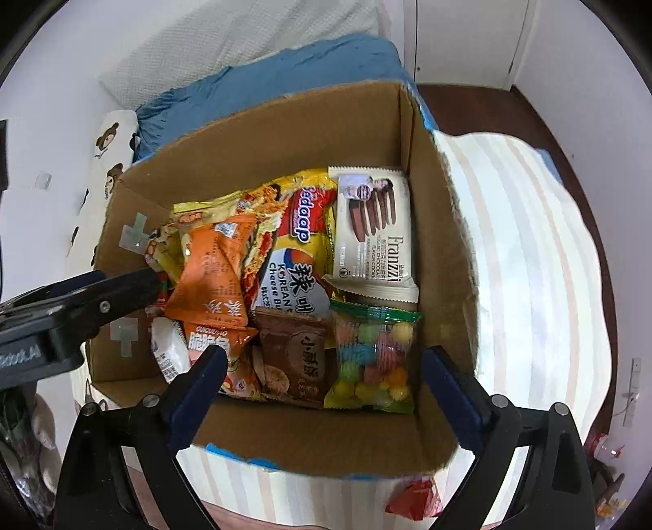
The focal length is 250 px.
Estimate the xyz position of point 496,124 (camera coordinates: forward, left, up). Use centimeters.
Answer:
(99.1, -98.2, 87.6)

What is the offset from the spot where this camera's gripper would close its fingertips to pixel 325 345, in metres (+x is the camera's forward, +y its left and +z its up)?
(0.063, 0.001, -0.016)

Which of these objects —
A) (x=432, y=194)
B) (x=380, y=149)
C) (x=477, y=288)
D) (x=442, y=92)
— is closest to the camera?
(x=477, y=288)

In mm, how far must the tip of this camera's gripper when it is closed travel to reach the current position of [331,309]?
60

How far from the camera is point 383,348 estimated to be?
17.9 centimetres

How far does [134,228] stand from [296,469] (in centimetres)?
30.8

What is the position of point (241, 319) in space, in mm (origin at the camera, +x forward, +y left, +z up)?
(195, 68, -35)

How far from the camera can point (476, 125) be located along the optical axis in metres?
1.008

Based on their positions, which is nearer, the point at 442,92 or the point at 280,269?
the point at 280,269

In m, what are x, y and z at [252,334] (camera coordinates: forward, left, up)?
(0.200, 0.061, -0.048)

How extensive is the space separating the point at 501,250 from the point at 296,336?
0.609 ft

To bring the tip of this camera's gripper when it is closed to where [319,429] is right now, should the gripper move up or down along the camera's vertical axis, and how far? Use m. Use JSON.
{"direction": "down", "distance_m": 0.075}

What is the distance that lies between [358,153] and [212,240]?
5.64 inches

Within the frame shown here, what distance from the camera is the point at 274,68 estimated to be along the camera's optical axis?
2.560ft

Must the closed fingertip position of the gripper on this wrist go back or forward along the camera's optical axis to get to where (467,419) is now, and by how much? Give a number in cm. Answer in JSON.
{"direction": "back", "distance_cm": 6.5}

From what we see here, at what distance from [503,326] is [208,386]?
0.202 m

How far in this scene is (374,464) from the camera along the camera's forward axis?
4.35 inches

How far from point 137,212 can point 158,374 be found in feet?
0.687

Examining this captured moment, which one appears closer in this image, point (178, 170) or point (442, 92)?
point (178, 170)

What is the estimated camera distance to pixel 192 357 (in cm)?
18.9

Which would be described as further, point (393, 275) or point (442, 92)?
point (442, 92)

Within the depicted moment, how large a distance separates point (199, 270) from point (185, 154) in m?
0.113

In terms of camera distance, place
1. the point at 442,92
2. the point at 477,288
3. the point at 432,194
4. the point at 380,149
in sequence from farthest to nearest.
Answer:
the point at 442,92, the point at 380,149, the point at 432,194, the point at 477,288

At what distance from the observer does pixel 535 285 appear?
0.510ft

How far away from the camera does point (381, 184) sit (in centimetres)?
18.3

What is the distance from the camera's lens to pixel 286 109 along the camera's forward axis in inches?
6.08

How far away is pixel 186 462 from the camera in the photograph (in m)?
0.214
